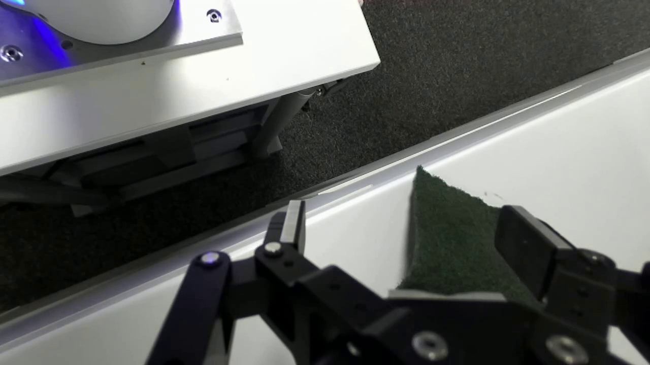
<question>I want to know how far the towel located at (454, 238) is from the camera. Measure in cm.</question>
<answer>23.7</answer>
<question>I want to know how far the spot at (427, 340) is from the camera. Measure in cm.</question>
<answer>7.0</answer>
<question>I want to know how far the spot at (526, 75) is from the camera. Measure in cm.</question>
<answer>152.1</answer>
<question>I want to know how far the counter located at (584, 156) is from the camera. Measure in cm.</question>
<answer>32.3</answer>
